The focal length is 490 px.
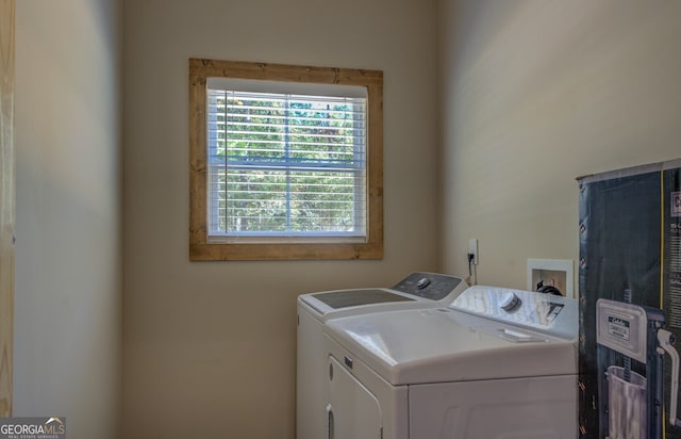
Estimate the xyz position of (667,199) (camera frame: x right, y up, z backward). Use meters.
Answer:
(0.66, 0.04, -0.98)

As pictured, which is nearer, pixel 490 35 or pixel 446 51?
pixel 490 35

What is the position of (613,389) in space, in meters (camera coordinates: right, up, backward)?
(0.63, -0.39, -1.12)

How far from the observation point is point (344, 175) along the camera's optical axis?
2697 millimetres

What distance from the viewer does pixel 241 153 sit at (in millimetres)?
2568

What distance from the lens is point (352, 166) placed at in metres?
2.70

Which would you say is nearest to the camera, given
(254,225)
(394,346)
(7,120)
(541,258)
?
(7,120)

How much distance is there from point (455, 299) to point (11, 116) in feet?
5.18

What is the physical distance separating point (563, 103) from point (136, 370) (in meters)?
2.23

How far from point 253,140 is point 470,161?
44.2 inches

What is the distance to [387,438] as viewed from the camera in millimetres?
1140

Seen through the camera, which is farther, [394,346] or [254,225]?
[254,225]

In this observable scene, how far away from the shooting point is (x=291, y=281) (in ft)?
8.44

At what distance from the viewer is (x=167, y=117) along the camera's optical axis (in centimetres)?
247

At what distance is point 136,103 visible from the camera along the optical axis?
2436mm

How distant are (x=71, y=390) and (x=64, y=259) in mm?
456

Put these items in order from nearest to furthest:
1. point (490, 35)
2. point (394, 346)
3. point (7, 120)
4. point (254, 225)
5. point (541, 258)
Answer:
point (7, 120), point (394, 346), point (541, 258), point (490, 35), point (254, 225)

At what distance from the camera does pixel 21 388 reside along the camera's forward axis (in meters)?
1.23

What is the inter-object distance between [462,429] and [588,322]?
0.41 m

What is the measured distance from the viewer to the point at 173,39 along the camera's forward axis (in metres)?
2.48

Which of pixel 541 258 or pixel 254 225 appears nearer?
pixel 541 258

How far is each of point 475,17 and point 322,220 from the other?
1.26 metres

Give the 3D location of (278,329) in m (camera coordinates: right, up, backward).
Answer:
(-0.33, -0.58, -2.55)
